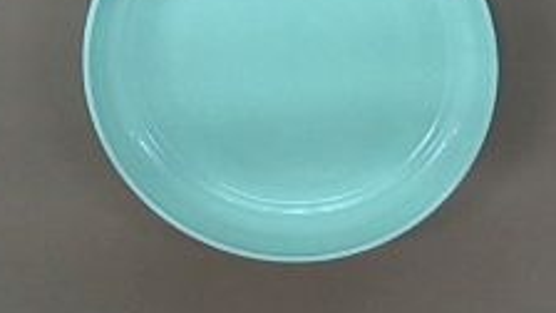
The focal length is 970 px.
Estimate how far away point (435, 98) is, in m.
0.48
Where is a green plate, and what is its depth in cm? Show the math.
Pixel: (291, 55)
Opposite edges: (85, 63), (497, 63)
Apparent span = 497 - 85 = 412 px
Actual span ≈ 19.5 cm
Depth = focal length * actual span / apparent span = 970 * 19.5 / 412 = 45.9 cm
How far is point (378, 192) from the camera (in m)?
0.49
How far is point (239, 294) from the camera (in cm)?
52.3
